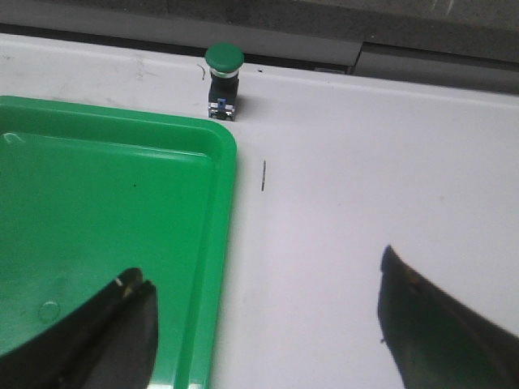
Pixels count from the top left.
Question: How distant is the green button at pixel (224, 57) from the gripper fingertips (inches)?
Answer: ~12.5 in.

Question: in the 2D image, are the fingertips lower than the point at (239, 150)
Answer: Yes.

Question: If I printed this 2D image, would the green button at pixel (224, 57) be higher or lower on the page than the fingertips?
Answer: Higher.

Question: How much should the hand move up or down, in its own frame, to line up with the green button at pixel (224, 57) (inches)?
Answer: Up 2.0 in.

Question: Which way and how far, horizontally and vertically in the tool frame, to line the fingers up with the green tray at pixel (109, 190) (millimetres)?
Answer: Left 145 mm and down 66 mm.

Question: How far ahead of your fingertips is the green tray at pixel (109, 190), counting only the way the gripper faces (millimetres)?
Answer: ~254 mm.

